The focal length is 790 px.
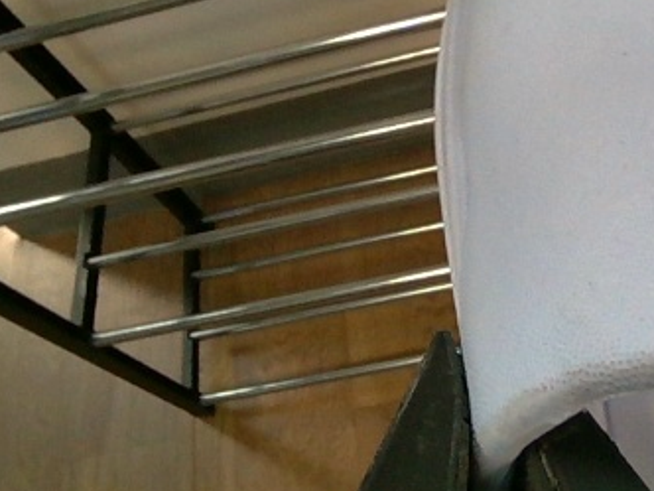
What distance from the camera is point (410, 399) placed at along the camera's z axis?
7.9 centimetres

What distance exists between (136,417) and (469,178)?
2.197 ft

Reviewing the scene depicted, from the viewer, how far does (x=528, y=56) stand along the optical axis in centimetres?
8.7

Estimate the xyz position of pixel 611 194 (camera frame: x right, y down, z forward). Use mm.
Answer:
(26, -5, 70)

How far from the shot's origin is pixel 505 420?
0.245 feet

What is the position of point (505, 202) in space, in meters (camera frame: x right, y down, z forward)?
(0.019, -0.005, 0.082)

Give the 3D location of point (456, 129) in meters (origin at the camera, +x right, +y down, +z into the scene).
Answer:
(0.016, -0.015, 0.098)

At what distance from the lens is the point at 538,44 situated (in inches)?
3.41

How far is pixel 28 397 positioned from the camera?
0.76 meters

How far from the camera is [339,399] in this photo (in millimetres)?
664

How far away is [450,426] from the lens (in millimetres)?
74

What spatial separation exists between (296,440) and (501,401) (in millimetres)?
606

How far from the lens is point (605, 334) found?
66 millimetres

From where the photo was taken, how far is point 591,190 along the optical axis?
0.07 m
